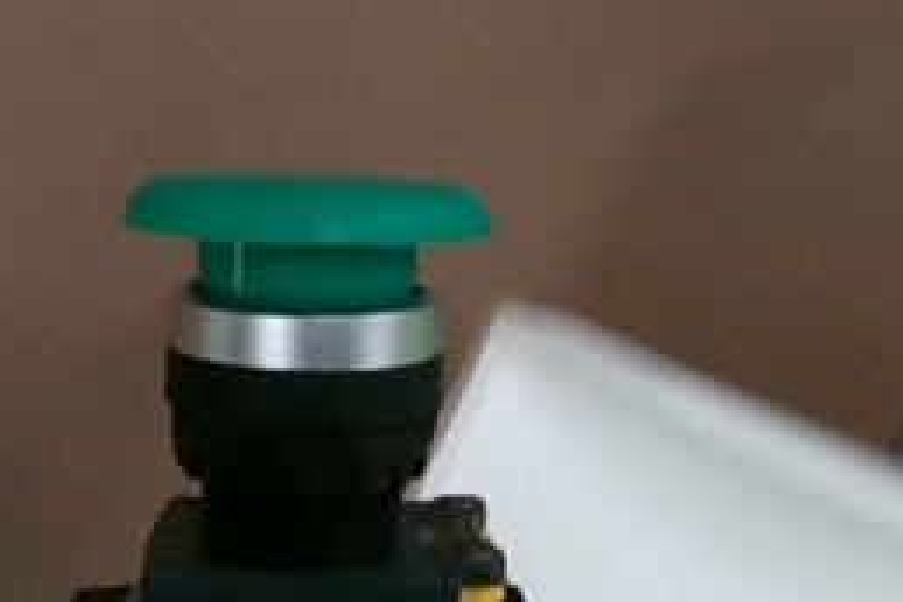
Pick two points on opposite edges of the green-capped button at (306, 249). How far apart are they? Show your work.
Physical size ≈ 1.3 cm
Opposite edges: (304, 313), (309, 177)
Apparent size = √((309 − 304)² + (313 − 177)²) = 136 px
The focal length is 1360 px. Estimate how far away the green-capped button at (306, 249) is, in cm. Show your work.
Distance = focal length × physical size ÷ apparent size = 1360 × 1.3 ÷ 136 = 13.0 cm
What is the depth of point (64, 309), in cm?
34.4
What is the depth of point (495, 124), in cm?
34.8
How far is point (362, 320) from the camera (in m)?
0.13
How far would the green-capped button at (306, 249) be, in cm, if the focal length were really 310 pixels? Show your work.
Distance = focal length × physical size ÷ apparent size = 310 × 1.3 ÷ 136 = 3.0 cm
